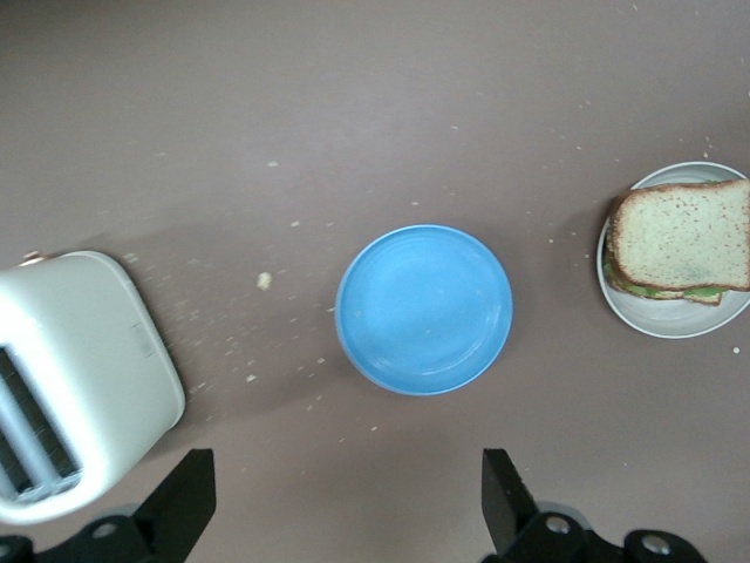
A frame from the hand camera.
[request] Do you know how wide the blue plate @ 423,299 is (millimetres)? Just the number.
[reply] 200
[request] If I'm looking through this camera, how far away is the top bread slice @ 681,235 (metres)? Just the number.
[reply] 0.462
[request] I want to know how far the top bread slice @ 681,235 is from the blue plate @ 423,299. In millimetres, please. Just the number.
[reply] 275
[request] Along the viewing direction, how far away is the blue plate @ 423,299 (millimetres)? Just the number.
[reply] 528
